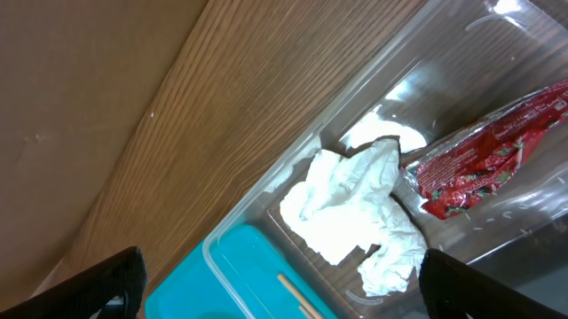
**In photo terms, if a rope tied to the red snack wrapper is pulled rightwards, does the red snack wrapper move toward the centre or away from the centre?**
away from the centre

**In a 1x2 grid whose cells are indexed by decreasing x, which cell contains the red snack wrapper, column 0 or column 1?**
column 0

